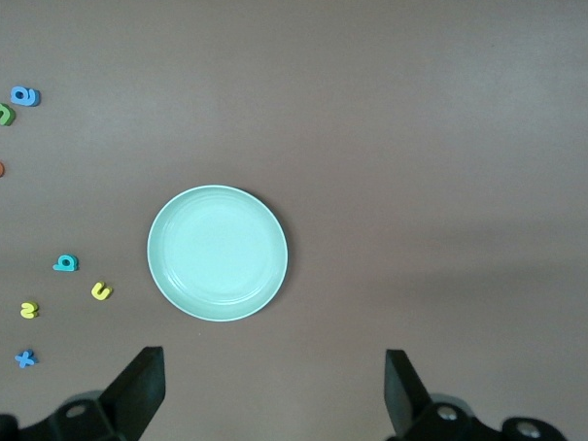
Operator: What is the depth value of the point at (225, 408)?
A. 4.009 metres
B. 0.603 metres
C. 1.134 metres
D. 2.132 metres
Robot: B. 0.603 metres
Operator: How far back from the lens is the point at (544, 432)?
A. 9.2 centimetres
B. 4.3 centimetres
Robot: A. 9.2 centimetres
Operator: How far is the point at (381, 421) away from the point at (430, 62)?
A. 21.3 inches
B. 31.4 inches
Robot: A. 21.3 inches
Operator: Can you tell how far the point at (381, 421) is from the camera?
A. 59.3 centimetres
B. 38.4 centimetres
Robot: A. 59.3 centimetres
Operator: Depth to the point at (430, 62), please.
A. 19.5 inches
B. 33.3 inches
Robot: A. 19.5 inches
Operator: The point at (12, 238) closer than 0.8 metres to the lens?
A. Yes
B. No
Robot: A. Yes
